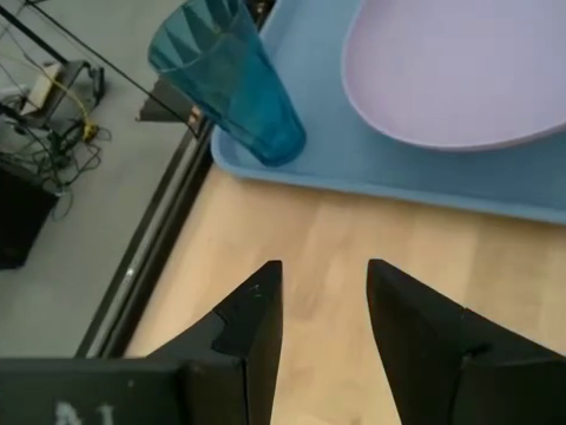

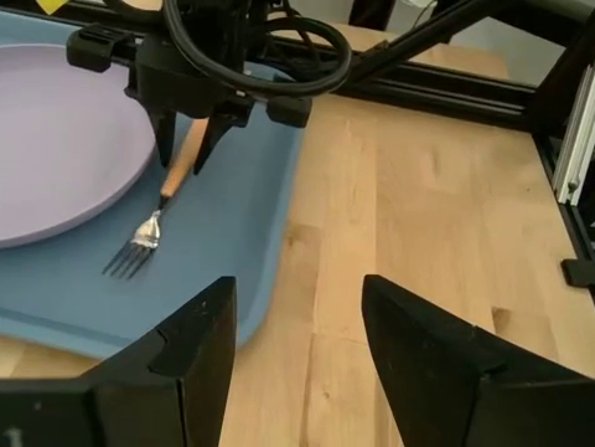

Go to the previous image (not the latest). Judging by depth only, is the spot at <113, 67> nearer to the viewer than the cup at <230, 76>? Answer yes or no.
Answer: No.
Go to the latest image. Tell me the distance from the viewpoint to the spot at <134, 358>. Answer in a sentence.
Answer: The z-distance from the camera to the spot at <134, 358> is 6.0cm.
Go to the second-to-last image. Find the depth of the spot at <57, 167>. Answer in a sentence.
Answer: The spot at <57, 167> is at a depth of 238.2cm.
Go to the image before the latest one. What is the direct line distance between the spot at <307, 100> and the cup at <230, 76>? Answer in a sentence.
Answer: The spot at <307, 100> and the cup at <230, 76> are 13.9cm apart.
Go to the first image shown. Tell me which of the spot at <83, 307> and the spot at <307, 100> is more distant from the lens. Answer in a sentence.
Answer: Of the two, the spot at <83, 307> and the spot at <307, 100>, the farther is the spot at <83, 307>.
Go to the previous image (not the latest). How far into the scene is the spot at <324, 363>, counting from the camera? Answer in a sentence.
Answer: From where the picture was taken, the spot at <324, 363> is about 29.8cm away.
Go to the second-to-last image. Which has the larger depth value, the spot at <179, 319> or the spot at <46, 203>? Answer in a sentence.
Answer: For the spot at <179, 319> versus the spot at <46, 203>, the deeper object is the spot at <46, 203>.
